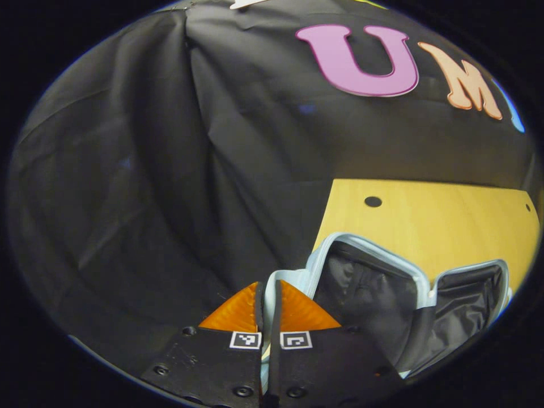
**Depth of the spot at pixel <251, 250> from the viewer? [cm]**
About 73.3 centimetres.

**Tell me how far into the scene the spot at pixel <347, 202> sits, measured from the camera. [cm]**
About 49.4 centimetres.

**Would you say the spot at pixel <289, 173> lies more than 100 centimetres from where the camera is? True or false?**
False.

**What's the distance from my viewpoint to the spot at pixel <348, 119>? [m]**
About 0.408 metres.

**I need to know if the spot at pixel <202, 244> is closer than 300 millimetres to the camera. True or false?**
False.

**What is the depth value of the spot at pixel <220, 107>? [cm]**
About 47.5 centimetres.

